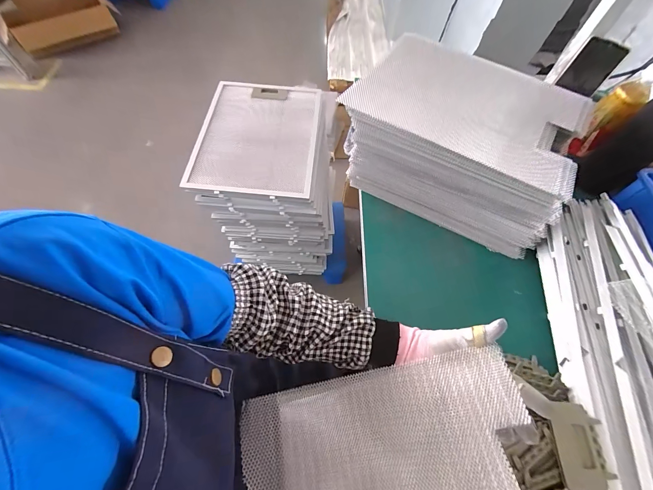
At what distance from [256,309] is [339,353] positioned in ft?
0.453

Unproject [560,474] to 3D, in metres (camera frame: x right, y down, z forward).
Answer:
(0.270, 0.265, 0.330)

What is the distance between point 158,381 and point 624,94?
2.773 feet

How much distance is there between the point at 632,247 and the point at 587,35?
404 millimetres

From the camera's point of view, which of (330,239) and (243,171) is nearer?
(243,171)

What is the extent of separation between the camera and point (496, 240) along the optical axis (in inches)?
20.00

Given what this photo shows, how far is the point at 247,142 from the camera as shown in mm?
692

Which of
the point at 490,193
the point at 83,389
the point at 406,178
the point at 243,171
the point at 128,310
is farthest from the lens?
the point at 243,171

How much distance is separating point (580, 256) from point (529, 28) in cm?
154.8

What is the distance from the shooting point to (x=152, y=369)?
0.218 m

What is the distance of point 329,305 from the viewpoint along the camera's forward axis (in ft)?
1.340

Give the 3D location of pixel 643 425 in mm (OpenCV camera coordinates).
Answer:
(391, 222, 352)

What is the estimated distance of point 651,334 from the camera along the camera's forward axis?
376 mm

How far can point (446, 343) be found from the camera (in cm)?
36.9

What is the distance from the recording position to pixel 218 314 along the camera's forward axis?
0.298 metres

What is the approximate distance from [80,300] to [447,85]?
581 mm

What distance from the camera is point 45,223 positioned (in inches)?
7.28

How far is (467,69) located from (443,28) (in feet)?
6.180

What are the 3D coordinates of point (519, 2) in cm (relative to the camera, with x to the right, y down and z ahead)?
(86.8, -108.7, 128.4)

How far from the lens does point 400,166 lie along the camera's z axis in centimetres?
49.7

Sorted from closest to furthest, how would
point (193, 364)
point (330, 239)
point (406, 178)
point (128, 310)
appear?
point (128, 310) < point (193, 364) < point (406, 178) < point (330, 239)

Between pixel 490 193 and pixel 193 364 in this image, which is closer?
pixel 193 364
